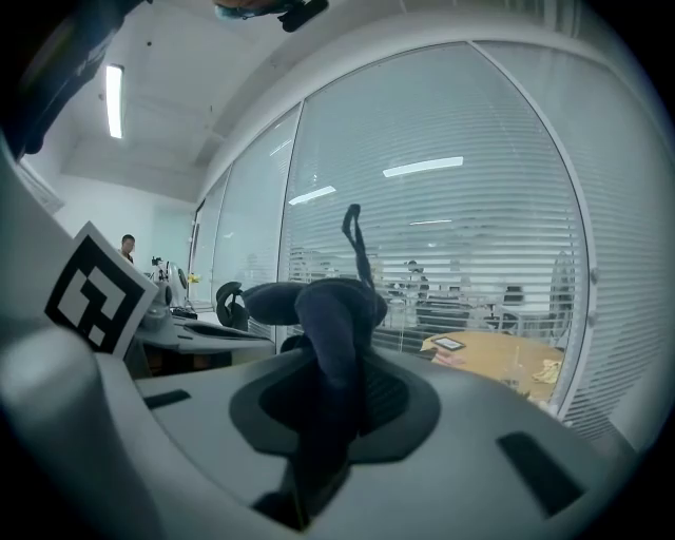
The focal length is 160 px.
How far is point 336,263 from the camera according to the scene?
0.554m

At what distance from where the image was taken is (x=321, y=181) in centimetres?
62.8

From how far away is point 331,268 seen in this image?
56.6 cm

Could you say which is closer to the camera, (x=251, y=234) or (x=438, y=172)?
(x=438, y=172)

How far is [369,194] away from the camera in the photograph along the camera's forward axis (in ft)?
1.641

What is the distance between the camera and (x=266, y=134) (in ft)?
3.370

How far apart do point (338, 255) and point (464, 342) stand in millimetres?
458

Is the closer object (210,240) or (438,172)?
(438,172)

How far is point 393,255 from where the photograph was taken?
445 millimetres

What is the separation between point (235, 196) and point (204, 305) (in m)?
0.996

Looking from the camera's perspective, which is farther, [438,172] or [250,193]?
[250,193]

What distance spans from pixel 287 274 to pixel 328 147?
616 mm

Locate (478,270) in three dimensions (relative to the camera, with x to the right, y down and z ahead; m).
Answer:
(0.352, 0.003, 0.316)

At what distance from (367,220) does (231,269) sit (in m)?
1.005

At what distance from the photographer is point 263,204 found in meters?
0.852

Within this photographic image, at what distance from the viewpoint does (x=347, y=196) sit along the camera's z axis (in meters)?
0.548

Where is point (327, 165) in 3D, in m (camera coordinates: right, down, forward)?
(-0.036, -0.450, 0.616)

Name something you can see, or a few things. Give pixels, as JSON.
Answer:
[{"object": "cloth", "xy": [331, 307]}]
